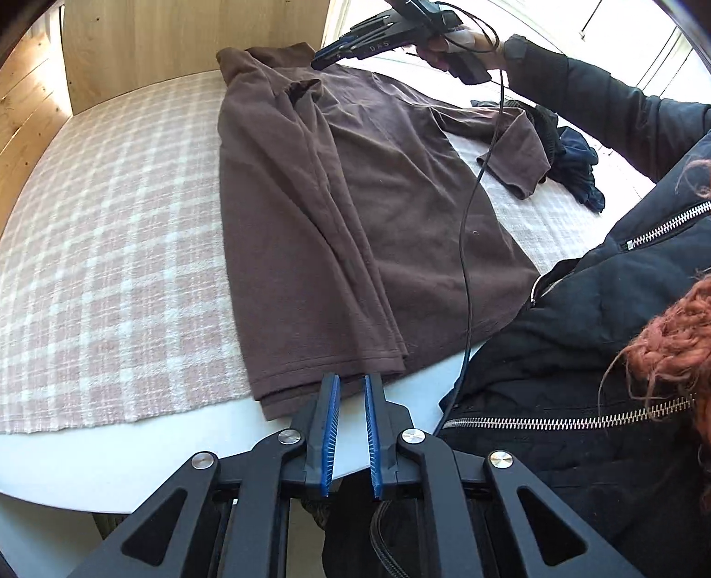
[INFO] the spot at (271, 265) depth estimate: 21.7 cm
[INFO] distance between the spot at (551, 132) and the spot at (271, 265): 58.6 cm
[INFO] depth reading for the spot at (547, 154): 41.1 cm
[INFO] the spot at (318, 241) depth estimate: 22.1 cm
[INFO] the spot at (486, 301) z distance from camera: 26.4 cm
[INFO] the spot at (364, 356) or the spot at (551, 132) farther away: the spot at (551, 132)
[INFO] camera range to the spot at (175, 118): 31.1 cm
